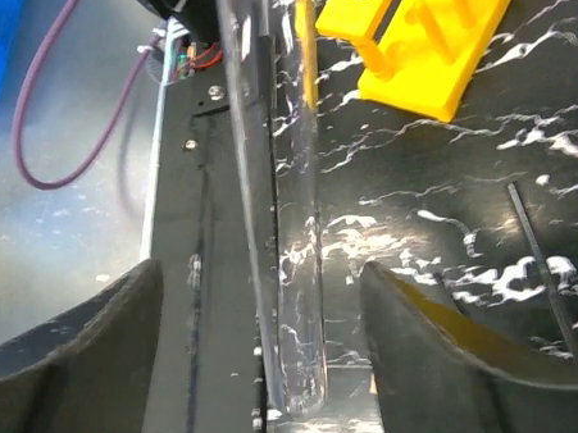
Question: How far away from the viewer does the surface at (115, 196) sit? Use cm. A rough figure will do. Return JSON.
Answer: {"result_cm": 50}

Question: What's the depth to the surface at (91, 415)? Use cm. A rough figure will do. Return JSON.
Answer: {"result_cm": 9}

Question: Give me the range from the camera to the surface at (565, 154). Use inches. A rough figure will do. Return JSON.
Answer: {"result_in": 13}

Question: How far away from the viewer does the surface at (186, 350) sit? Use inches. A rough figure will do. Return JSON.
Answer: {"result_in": 16}

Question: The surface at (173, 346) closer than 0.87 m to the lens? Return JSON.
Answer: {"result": true}

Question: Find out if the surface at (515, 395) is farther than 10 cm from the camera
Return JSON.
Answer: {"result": false}

